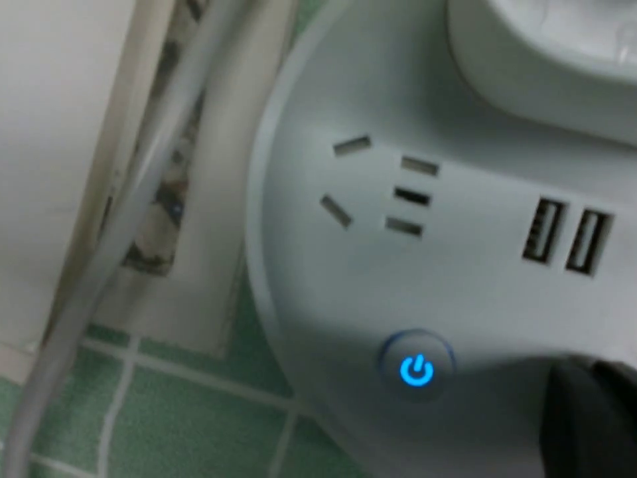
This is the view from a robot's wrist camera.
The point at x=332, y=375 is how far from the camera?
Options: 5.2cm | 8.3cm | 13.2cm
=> 13.2cm
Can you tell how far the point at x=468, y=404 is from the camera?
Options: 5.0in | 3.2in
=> 5.0in
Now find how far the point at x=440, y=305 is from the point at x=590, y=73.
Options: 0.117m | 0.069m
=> 0.069m
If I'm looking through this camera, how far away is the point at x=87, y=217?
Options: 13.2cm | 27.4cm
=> 13.2cm
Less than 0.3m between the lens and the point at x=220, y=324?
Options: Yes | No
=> Yes
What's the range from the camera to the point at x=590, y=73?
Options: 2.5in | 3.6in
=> 2.5in
